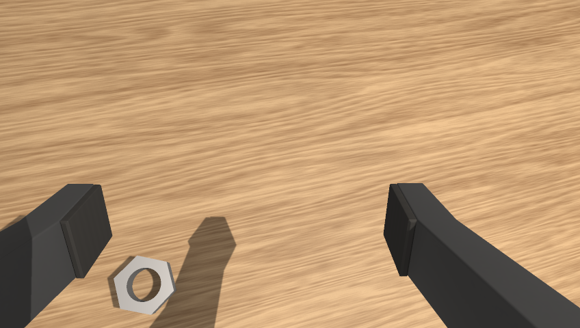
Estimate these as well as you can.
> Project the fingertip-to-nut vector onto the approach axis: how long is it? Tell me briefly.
Something like 60mm.
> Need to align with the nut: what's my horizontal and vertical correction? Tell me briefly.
Jog 67mm to the left and 76mm down.
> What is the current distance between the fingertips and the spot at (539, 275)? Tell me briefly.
Approximately 226mm.
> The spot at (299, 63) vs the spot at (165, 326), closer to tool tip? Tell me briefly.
The spot at (165, 326) — that one's closer.
